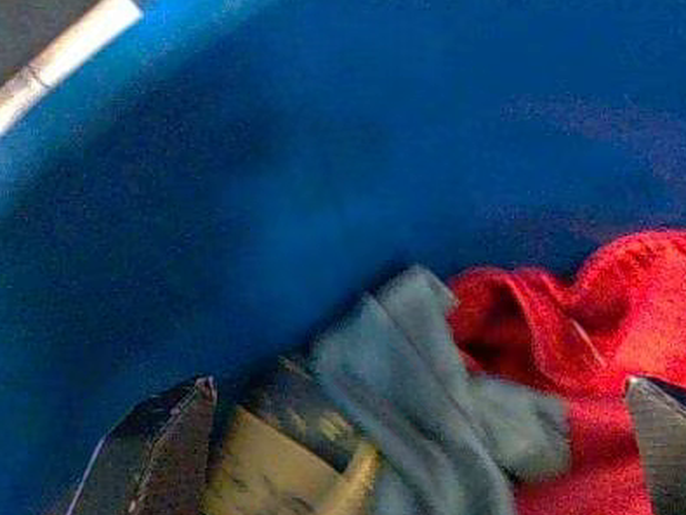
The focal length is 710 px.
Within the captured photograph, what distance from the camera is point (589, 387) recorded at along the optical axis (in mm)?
205

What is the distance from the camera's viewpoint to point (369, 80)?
0.548ft

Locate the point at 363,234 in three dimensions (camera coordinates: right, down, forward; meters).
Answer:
(0.006, -0.007, 0.215)

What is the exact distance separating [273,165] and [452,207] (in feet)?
0.220

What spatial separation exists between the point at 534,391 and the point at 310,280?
76 mm

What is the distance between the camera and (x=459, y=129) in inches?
7.53

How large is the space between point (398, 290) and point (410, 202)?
2.7 centimetres

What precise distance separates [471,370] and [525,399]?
0.020 meters

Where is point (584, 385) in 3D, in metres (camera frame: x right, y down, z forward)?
(0.072, 0.038, 0.205)

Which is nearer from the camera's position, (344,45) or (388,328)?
(344,45)

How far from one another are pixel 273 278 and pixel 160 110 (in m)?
0.077

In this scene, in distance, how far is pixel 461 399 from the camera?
0.647ft

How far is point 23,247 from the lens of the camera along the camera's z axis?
0.135 meters

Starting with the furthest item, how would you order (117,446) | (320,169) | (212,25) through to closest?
(320,169) → (212,25) → (117,446)

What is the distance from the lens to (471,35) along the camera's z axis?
164 mm

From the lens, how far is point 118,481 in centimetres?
7.9

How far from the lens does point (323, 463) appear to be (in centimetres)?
19.6

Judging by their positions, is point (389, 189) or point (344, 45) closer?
point (344, 45)

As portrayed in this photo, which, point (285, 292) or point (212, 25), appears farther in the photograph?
point (285, 292)

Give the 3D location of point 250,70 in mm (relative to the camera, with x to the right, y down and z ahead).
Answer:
(-19, -39, 151)

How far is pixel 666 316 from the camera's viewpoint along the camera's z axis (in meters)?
0.203

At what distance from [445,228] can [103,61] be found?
0.119m

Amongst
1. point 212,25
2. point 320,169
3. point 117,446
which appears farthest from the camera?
point 320,169
